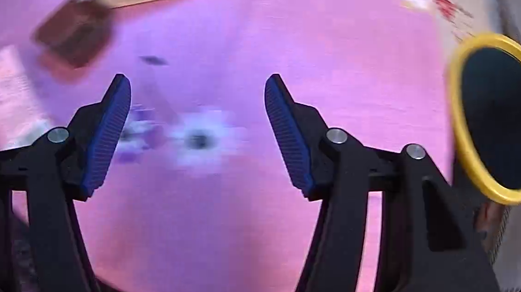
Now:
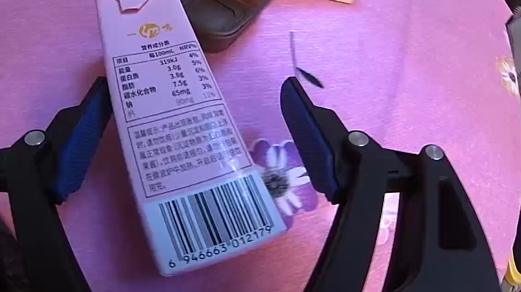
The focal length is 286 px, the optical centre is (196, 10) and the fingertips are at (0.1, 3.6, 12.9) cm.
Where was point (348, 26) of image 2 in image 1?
[195, 10]
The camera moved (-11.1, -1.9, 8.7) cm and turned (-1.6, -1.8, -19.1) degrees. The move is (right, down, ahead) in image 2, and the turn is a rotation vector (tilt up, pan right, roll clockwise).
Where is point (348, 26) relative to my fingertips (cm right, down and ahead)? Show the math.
Same point in image 1: (195, 10)
Lens distortion: too large to triangulate
Estimated depth: about 20.0 cm
Right of the camera: about 11.8 cm
Down from the camera: about 1.2 cm
From the fingertips = (right, down, depth) - fingertips = (11.8, 1.2, 20.0) - (0.1, 3.6, 12.9) = (11.7, -2.4, 7.1) cm
Would closing now pinch that exact spot? no
